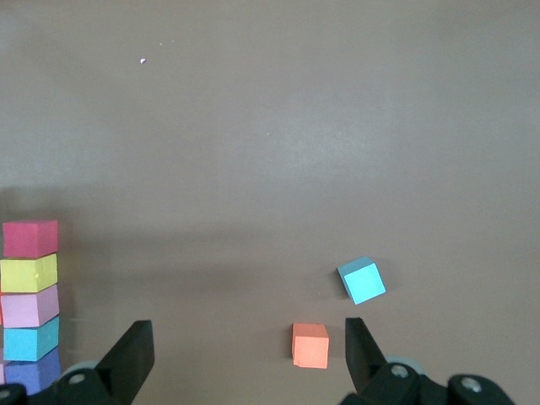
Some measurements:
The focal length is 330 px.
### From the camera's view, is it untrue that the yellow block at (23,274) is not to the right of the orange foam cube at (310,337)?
No

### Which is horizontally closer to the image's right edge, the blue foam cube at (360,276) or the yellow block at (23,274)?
The blue foam cube

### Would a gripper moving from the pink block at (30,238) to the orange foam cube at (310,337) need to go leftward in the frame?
No

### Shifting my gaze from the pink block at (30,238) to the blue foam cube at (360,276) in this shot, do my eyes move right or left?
Right

